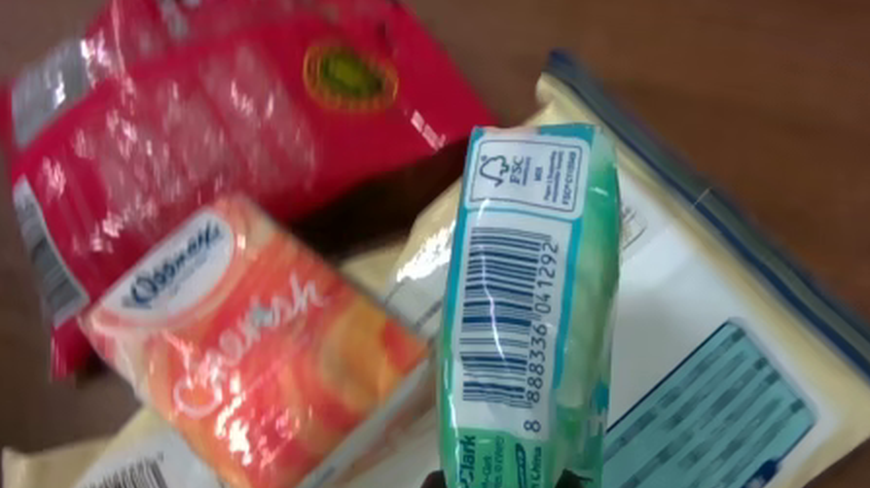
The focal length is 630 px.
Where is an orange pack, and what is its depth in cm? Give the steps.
Location: (252, 347)
Endpoints: (183, 432), (340, 278)
Apparent size = √((340 - 183)² + (432 - 278)²) = 220 px
Physical size ≈ 4.9 cm
Distance from the camera = focal length × physical size / apparent size = 630 × 4.9 / 220 = 14.0 cm
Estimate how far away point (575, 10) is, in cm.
22.8
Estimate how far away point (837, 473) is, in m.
0.170
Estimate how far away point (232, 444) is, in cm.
13.8
